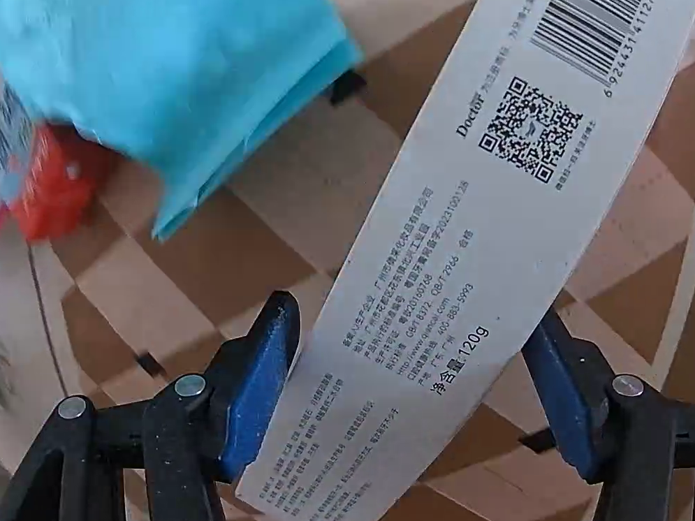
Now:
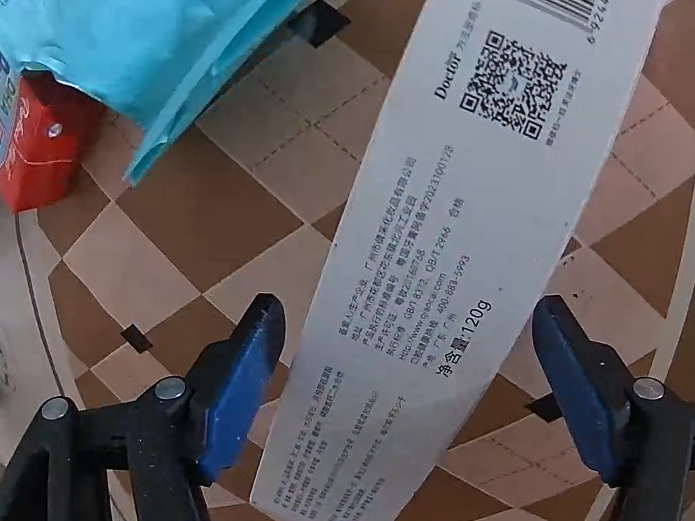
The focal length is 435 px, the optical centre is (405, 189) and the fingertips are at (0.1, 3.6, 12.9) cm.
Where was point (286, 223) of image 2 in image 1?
[299, 269]
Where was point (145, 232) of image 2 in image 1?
[160, 266]
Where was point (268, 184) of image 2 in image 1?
[282, 233]
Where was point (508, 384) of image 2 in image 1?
[496, 415]
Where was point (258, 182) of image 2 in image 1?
[273, 231]
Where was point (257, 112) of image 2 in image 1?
[273, 160]
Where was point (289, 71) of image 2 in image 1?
[307, 125]
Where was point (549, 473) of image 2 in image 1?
[536, 498]
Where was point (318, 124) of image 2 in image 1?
[333, 176]
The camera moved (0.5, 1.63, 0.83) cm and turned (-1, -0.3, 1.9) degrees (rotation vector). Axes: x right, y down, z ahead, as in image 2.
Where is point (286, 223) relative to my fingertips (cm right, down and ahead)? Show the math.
Same point in image 1: (299, 269)
Lens distortion: too large to triangulate
Depth by eye ≈ 14.9 cm
Right of the camera = (x − centre x) × depth ÷ focal length = (286 − 405) × 14.9 ÷ 435 = -4.1 cm
Down from the camera = (y − centre y) × depth ÷ focal length = (223 − 189) × 14.9 ÷ 435 = 1.2 cm
From the fingertips = (right, down, depth) − fingertips = (-4.1, 1.2, 14.9) − (0.1, 3.6, 12.9) = (-4.2, -2.4, 2.0) cm
Between the fingers? no
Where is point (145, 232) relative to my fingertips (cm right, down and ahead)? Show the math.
Same point in image 1: (160, 266)
Lens distortion: too large to triangulate
Depth by eye ≈ 15.9 cm
Right of the camera ≈ -11.0 cm
Down from the camera ≈ 1.8 cm
From the fingertips = (right, down, depth) − fingertips = (-11.0, 1.8, 15.9) − (0.1, 3.6, 12.9) = (-11.1, -1.8, 3.0) cm
Between the fingers? no
